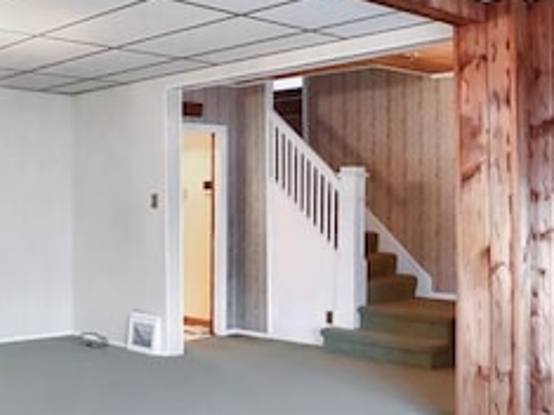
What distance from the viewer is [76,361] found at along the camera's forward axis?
20.8 feet

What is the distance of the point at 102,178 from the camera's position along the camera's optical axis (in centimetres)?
734

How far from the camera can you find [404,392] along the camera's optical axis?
563 centimetres

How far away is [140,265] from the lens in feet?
22.9

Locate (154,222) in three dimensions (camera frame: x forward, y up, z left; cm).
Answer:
(684, -13, 107)

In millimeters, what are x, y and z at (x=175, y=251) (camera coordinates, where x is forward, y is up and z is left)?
(6807, -368, 879)

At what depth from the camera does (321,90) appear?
9.30 metres

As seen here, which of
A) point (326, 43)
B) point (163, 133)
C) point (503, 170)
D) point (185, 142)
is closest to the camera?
point (503, 170)

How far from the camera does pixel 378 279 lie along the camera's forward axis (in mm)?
7853

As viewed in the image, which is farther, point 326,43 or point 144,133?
point 144,133

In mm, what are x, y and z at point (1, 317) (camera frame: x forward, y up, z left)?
(7120, -998, 2522)

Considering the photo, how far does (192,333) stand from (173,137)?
2.12 meters

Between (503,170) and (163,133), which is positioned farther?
(163,133)

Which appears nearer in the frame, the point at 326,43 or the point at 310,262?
the point at 326,43

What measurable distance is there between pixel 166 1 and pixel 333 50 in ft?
5.21

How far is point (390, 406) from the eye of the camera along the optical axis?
5.21 metres

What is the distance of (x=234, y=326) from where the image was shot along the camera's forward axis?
26.3 feet

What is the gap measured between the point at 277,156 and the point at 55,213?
7.25 feet

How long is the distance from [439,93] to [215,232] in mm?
2657

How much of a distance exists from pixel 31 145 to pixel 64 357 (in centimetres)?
210

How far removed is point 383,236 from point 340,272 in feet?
4.79

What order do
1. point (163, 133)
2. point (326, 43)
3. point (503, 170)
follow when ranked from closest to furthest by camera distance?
point (503, 170)
point (326, 43)
point (163, 133)

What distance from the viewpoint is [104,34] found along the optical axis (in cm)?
493
